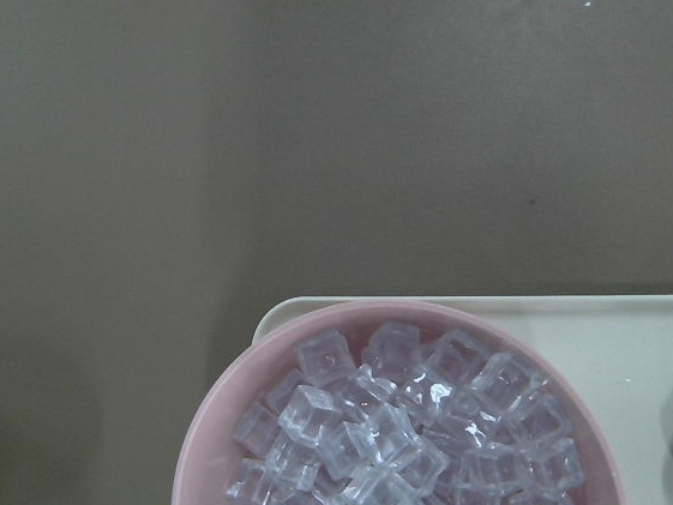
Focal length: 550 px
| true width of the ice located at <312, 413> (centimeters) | 2.5 |
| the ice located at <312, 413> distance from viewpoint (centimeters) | 27.9 |
